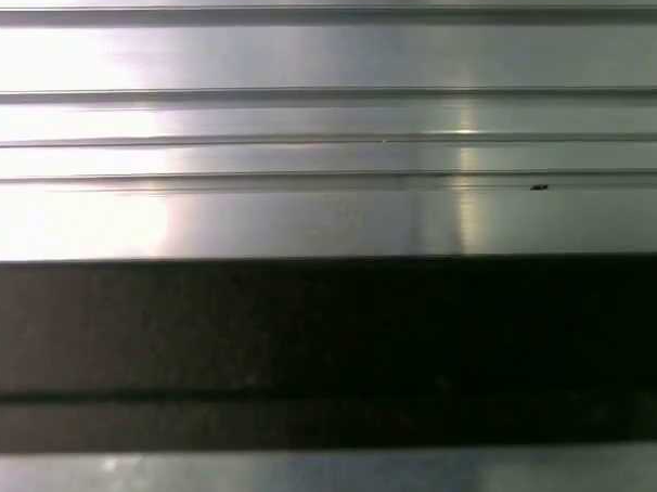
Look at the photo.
the spot at pixel (496, 83) depth (from camera) (centimeters) = 20.8
dist the spot at pixel (104, 169) to the spot at pixel (178, 53) (centimeters) = 6.6
the spot at pixel (337, 27) range from camera (centimeters) = 20.4
camera range to the spot at pixel (169, 113) (centimeters) = 20.4
